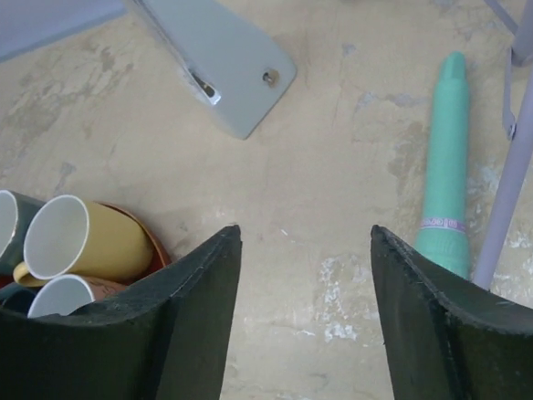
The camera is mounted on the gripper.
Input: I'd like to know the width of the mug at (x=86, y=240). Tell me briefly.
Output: For the mug at (x=86, y=240), the width is 7.4 cm.
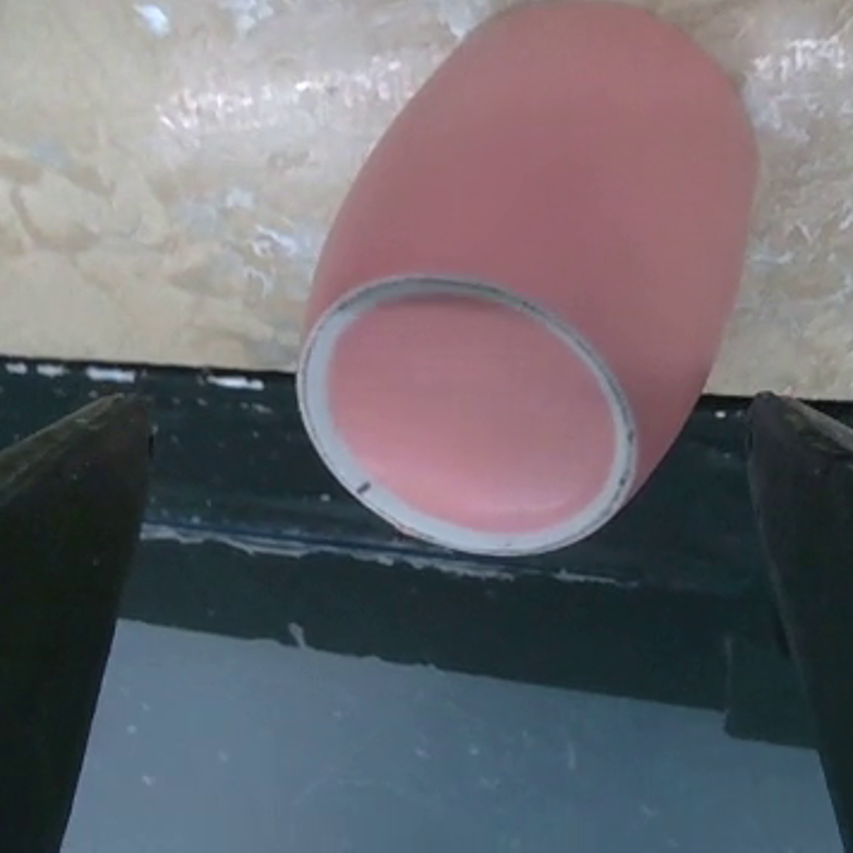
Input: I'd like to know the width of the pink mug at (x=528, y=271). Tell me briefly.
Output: For the pink mug at (x=528, y=271), the width is 7.0 cm.
